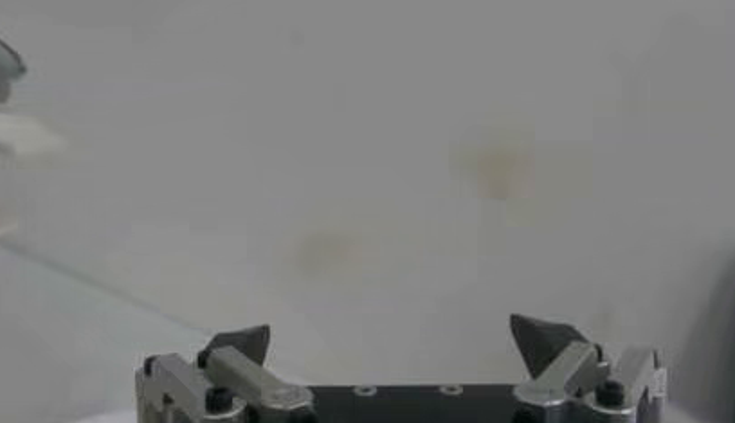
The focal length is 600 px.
| range the surface at (200, 157) to the surface at (26, 150) (millimetres) | 341 |
| the surface at (26, 150) camera range (millimetres) | 337 |
| the surface at (74, 108)/the surface at (642, 290) closer to camera | surface at (74, 108) |
| the surface at (591, 170) z-depth (millimetres) | 735 |
